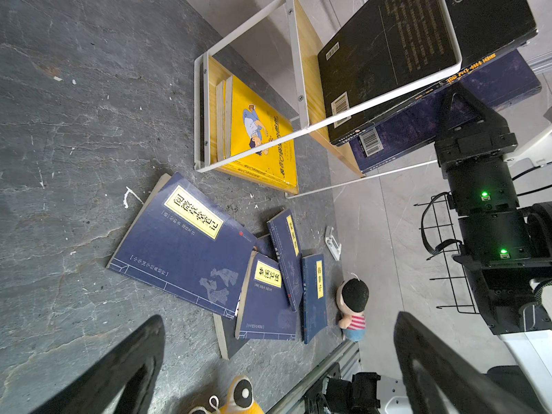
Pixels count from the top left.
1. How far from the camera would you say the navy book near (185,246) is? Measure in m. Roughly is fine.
0.32
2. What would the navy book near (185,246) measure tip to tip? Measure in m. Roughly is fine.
0.18
